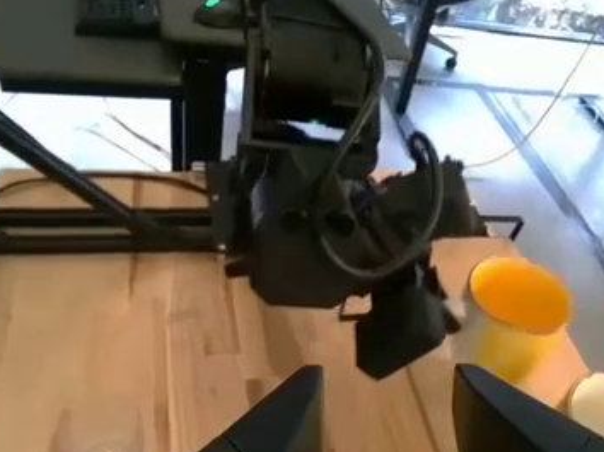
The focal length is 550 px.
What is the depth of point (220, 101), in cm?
106.1
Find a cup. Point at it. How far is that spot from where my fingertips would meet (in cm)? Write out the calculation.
Where the fingertips would meet: pixel (396, 387), depth ≈ 10.9 cm
Cup: pixel (516, 299), depth ≈ 45.6 cm
Forward = object depth - fingertip depth = 45.6 - 10.9 = 34.7 cm
Right of the fingertips ≈ 13.2 cm
Down from the fingertips ≈ -1.3 cm
Straight-line distance = √(forward² + right² + down²) = √(34.7² + 13.2² + (-1.3)²) = 37.1 cm
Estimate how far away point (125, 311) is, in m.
0.693
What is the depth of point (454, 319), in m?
0.388
